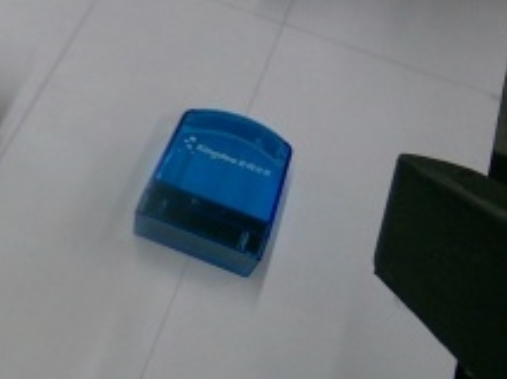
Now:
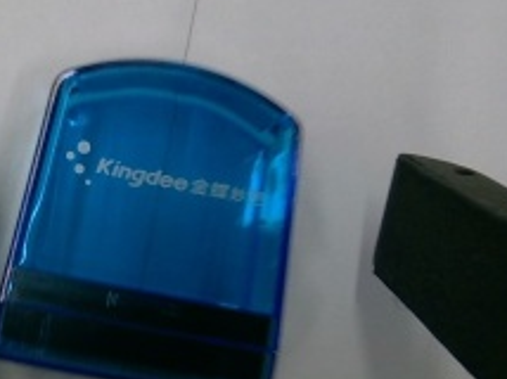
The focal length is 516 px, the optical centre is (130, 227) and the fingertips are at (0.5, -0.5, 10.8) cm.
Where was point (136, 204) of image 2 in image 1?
[214, 166]
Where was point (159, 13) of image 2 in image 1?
[233, 104]
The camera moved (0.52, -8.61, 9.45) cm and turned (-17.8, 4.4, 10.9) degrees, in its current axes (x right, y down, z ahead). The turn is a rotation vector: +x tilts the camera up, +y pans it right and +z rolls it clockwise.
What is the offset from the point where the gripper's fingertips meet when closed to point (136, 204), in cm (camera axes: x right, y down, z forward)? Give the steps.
Match in image 1: (214, 166)
Lens distortion: small
Corrected for the turn = (214, 166) rotated by (17.8, -4.4, -10.9) degrees = (149, -19)
Parallax in y = -19 - 204 = -223 px
Pixels from centre = -19 - 227 = -246 px
Depth = (focal length * move down - pixels from centre * move ahead) / parallax = (516 * (-8.61) - (-246) * 9.45) / (-223) = (-4442.76 - (-2324.7)) / (-223) = -2118.06 / (-223) = 9.5 cm
Right of the camera = (x - centre x) * depth / focal length = (136 - 130) * 9.5 / 516 = 0.1 cm
Down from the camera = (y - centre y) * depth / focal length = (204 - 227) * 9.5 / 516 = -0.4 cm
Offset = (right, down, depth) - fingertips = (0.1, -0.4, 9.5) - (0.5, -0.5, 10.8) = (-0.4, 0.1, -1.3) cm
Between the fingers? yes
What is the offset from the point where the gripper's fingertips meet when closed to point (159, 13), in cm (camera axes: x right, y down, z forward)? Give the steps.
Match in image 1: (233, 104)
Lens distortion: small
Corrected for the turn = (233, 104) rotated by (17.8, -4.4, -10.9) degrees = (159, -99)
Parallax in y = -99 - 13 = -112 px
Pixels from centre = -99 - 227 = -326 px
Depth = (focal length * move down - pixels from centre * move ahead) / parallax = (516 * (-8.61) - (-326) * 9.45) / (-112) = (-4442.76 - (-3080.7)) / (-112) = -1362.06 / (-112) = 12.2 cm
Right of the camera = (x - centre x) * depth / focal length = (159 - 130) * 12.2 / 516 = 0.7 cm
Down from the camera = (y - centre y) * depth / focal length = (13 - 227) * 12.2 / 516 = -5.1 cm
Offset = (right, down, depth) - fingertips = (0.7, -5.1, 12.2) - (0.5, -0.5, 10.8) = (0.2, -4.6, 1.4) cm
Between the fingers? no
